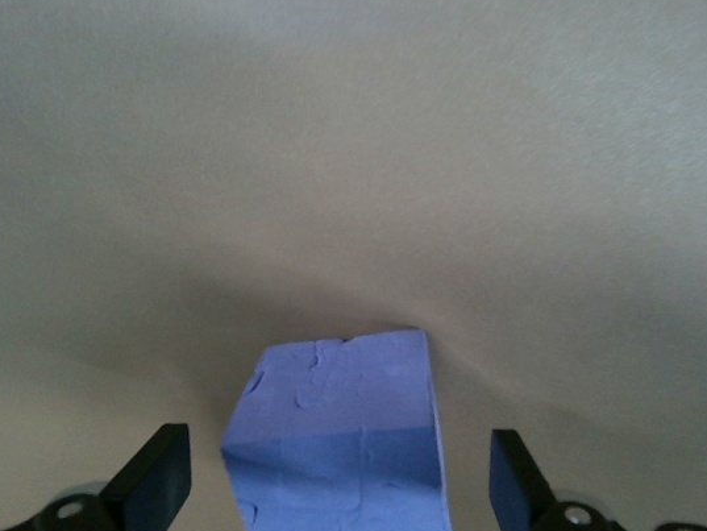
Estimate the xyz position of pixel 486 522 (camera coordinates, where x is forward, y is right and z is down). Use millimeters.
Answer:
(213, 56, 109)

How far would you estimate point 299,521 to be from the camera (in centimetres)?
14.2

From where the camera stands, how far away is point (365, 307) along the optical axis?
7.33 inches

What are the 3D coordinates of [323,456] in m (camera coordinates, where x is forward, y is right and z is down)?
(0.136, -0.008, 0.051)

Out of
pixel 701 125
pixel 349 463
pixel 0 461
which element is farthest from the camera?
pixel 0 461

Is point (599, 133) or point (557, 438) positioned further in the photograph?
point (557, 438)

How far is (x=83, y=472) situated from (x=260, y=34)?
19.2 centimetres

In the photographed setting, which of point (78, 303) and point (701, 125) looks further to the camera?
point (78, 303)

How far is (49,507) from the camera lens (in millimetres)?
107

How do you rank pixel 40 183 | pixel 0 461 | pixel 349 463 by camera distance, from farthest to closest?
pixel 0 461 > pixel 40 183 > pixel 349 463

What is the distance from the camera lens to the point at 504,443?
0.137m

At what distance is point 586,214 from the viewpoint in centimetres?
16.9

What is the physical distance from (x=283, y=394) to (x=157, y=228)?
0.075 m

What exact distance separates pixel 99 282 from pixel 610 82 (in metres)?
0.189

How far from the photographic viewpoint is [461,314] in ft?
0.604

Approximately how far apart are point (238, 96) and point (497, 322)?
0.387 ft

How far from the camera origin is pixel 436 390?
0.641 feet

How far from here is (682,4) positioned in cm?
14.7

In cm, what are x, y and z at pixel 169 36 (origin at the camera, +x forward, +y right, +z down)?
(16.1, -5.8, -7.2)

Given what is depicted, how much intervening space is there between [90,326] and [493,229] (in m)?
0.154

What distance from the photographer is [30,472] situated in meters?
0.223

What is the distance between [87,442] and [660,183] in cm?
24.0

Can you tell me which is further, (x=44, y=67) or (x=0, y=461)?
(x=0, y=461)
